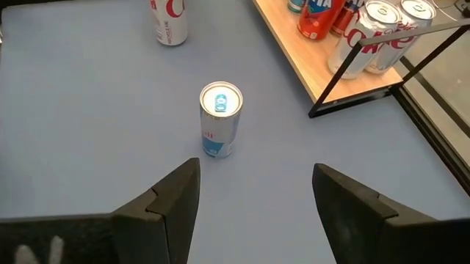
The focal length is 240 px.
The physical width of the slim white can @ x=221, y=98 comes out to 4.8 cm.
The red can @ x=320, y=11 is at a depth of 42.6 cm.
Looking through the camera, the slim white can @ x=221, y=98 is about 29.0 cm away.
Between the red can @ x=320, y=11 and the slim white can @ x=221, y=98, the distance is 28.0 cm.
